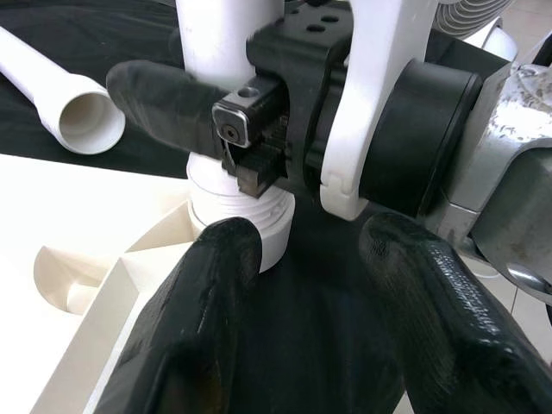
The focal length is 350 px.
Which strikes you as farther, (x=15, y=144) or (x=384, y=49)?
(x=15, y=144)

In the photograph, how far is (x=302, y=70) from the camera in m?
0.09

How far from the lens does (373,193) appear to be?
0.10 meters

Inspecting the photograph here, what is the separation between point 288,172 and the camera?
0.11 meters

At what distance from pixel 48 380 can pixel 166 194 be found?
0.10 m

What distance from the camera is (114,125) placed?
259 mm

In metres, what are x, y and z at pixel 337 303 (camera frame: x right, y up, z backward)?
(0.029, -0.051, -0.175)

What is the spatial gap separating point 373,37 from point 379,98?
0.01m

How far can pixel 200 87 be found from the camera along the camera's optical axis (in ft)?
0.37

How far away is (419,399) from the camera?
6.6 centimetres

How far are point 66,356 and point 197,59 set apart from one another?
115mm

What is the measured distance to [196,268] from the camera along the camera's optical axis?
6.8cm

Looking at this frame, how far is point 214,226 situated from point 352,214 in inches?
1.62

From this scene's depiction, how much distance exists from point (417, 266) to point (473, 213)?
28 millimetres

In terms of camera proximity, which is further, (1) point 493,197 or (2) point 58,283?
(2) point 58,283

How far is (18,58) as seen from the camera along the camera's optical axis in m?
0.27

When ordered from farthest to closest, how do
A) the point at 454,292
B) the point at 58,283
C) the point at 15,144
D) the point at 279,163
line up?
the point at 15,144
the point at 58,283
the point at 279,163
the point at 454,292

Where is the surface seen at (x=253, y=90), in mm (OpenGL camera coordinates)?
(-7, 31, -98)

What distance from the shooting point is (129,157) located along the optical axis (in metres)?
0.25

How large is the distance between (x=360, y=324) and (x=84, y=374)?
0.390 ft

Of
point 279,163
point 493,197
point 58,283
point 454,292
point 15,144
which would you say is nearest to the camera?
point 454,292

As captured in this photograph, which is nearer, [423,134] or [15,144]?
[423,134]

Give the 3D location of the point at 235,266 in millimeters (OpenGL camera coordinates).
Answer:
(-10, -14, -76)
